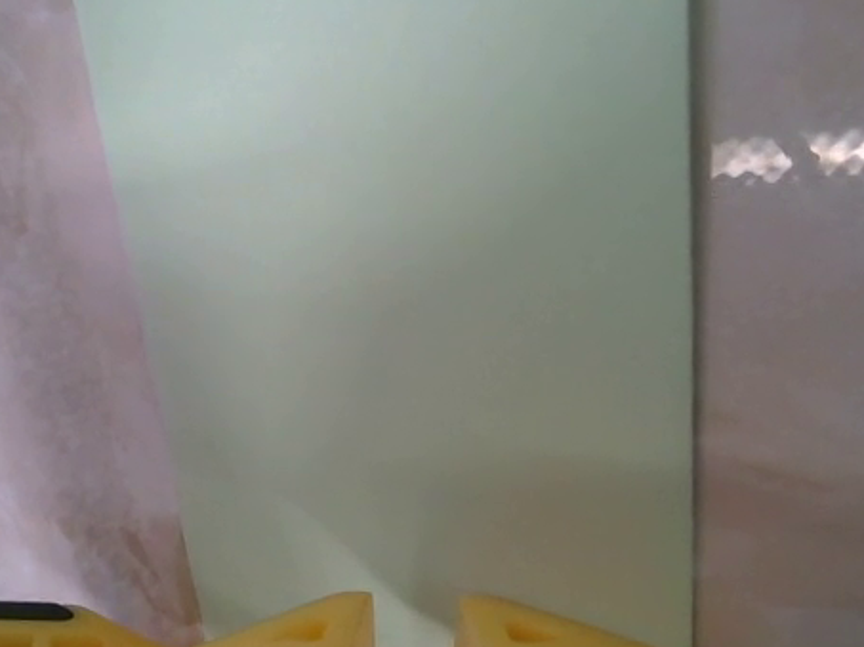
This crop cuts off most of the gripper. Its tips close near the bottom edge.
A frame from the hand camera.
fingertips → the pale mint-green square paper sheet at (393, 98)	6.3 cm
